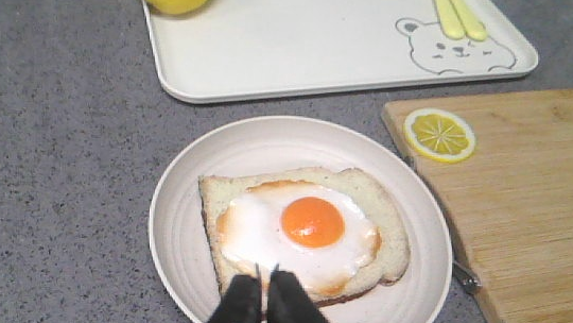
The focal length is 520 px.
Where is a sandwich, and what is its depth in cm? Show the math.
Location: (304, 234)
Endpoints: (209, 245), (404, 228)
Size in pixels = sqrt((404 - 209)^2 + (245 - 228)^2) = 196 px
Physical size: about 13.3 cm
Depth = focal length * physical size / size in pixels = 520 * 13.3 / 196 = 35.3 cm
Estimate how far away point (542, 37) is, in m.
0.57
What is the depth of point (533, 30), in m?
0.57
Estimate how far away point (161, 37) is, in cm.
48.3
